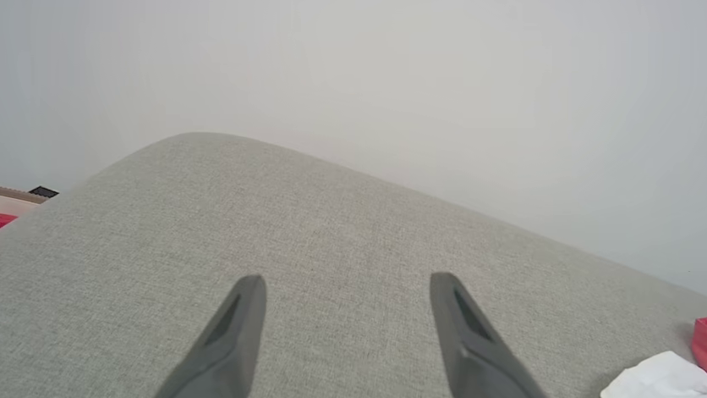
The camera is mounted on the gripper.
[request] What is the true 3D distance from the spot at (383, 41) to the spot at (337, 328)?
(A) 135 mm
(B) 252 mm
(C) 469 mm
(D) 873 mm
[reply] (C)
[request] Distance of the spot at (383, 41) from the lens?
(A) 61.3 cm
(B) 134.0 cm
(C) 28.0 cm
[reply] (A)
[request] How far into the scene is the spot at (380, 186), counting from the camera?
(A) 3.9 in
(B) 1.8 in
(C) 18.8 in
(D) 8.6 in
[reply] (C)
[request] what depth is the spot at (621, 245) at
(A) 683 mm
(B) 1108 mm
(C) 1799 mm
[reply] (A)
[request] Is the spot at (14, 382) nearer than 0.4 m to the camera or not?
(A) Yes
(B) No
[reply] (A)
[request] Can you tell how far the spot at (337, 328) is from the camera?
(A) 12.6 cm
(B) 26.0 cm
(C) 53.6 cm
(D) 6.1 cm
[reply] (B)
